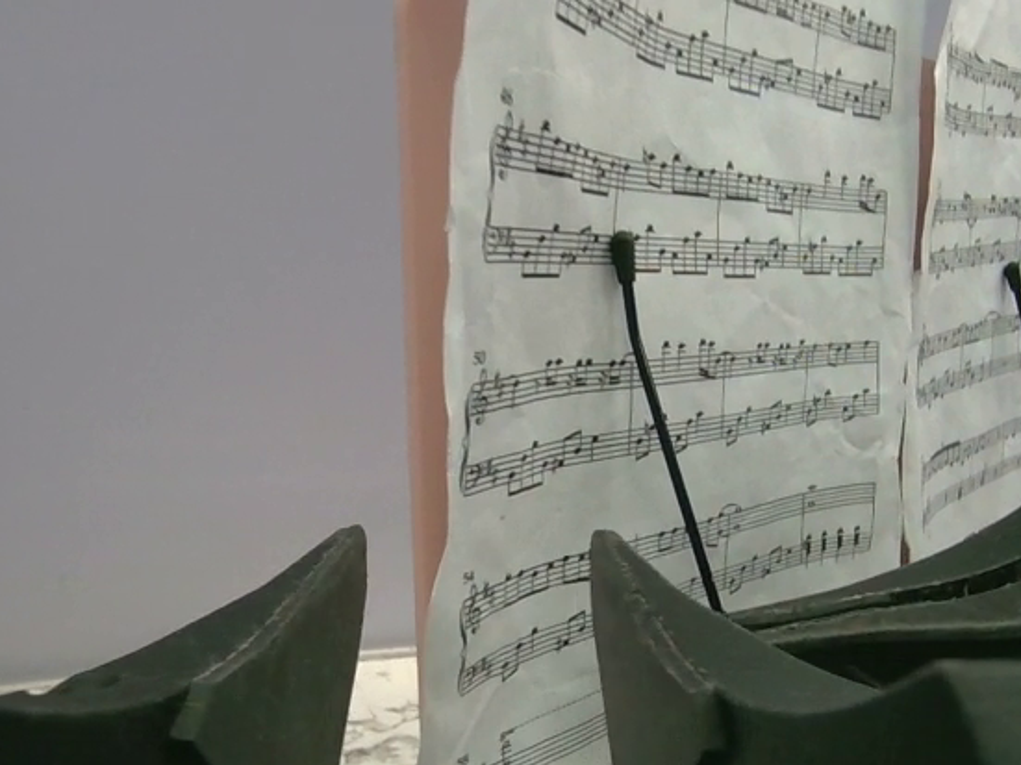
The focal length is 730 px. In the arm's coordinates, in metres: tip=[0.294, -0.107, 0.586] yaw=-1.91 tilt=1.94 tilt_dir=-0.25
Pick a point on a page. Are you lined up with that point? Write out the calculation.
Page: pixel (740, 134)
Spot straight below the gripper: (429, 728)
Gap right in the picture ≈ 0.061 m
Gap up in the picture ≈ 0.123 m
Picture right, in the arm's axes = (cos(yaw), sin(yaw)) = (cos(-1.91), sin(-1.91)) = (-0.333, -0.943)
Picture up, in the arm's axes = (-sin(yaw), cos(yaw)) = (0.943, -0.333)
Move = gap right × picture right + gap up × picture up = 0.061 × (-0.333, -0.943) + 0.123 × (0.943, -0.333) = (0.096, -0.098) m
Goal = tip + move = (0.294, -0.107) + (0.096, -0.098) = (0.390, -0.205) m
Length of the move = √(0.096² + (-0.098)²) = 0.137 m
Lined up (within 0.02 m)? 0.137 ≥ 0.02, so no
